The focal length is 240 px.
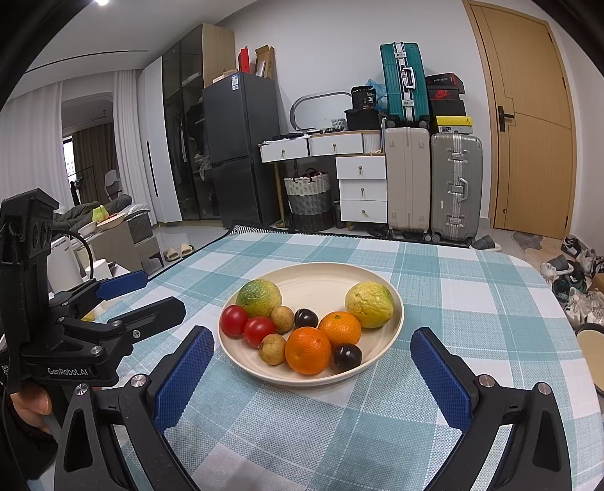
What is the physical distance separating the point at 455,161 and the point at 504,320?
4.287 feet

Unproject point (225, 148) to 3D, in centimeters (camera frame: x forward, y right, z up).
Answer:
(187.4, -66.4, 84.4)

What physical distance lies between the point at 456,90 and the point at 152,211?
3.572m

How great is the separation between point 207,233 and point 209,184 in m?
0.520

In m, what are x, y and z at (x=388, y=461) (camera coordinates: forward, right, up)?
(0.100, 0.055, -0.139)

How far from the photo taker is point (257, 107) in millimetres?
1737

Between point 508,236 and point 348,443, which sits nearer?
point 348,443

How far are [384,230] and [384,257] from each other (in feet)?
4.458

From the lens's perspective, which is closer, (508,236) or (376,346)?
(376,346)

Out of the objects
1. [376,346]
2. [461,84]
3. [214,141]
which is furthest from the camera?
[214,141]

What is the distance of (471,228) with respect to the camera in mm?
1241

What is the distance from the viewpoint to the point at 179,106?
82.38 inches

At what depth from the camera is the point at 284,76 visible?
179.4cm

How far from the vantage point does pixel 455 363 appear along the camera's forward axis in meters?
0.068

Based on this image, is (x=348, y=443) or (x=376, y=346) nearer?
(x=348, y=443)

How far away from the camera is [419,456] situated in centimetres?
9.6

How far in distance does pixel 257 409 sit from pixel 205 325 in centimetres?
16.1

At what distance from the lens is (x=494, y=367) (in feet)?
0.462

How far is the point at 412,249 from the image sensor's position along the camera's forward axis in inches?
15.15

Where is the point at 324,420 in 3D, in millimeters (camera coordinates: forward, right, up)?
(142, 16, -128)

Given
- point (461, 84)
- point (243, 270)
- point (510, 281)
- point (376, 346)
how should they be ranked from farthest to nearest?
point (461, 84), point (243, 270), point (510, 281), point (376, 346)

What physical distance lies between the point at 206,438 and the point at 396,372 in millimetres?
172

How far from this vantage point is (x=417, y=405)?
0.136m
